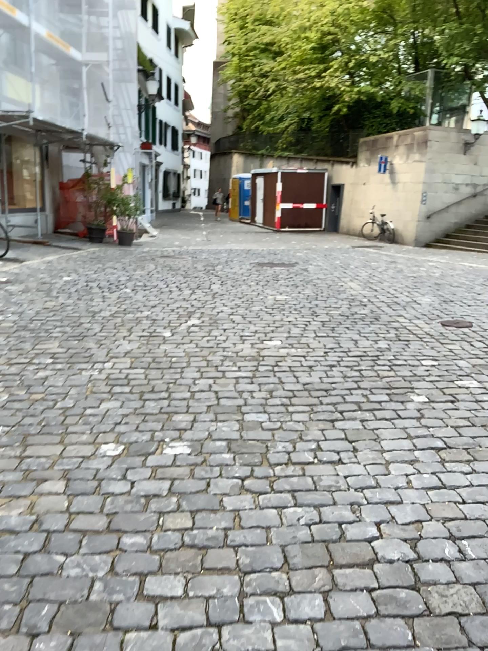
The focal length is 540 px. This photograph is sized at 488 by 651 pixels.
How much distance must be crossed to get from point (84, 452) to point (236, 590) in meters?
1.27

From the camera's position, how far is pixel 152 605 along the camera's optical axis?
1799mm

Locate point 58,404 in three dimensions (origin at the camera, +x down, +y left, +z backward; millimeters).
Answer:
(510, 1178, -3439)

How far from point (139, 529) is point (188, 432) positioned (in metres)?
0.88

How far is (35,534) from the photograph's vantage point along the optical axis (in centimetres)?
217

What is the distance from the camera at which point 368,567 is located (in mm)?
1963

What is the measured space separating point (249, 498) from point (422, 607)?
85cm

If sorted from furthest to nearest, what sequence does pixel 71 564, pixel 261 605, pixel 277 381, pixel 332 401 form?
pixel 277 381 → pixel 332 401 → pixel 71 564 → pixel 261 605

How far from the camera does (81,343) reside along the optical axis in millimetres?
4766

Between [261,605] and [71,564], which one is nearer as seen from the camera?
[261,605]

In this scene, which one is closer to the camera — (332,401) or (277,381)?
(332,401)

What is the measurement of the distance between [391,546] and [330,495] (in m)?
0.39

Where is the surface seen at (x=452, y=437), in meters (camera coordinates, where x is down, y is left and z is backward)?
(0.61, -1.12, -2.94)

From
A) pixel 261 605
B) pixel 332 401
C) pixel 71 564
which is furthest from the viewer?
pixel 332 401

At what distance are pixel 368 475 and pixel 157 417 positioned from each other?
4.29 ft

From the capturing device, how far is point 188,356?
439cm

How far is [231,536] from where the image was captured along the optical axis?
2.14 metres

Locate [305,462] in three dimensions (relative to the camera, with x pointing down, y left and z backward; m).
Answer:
(0.69, -0.30, -2.69)

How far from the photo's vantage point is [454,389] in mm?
3652

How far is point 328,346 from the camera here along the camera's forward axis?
462 cm

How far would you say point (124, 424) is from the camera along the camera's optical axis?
10.3 ft

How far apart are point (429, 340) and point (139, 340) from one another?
2.54 meters

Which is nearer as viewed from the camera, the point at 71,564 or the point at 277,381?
the point at 71,564
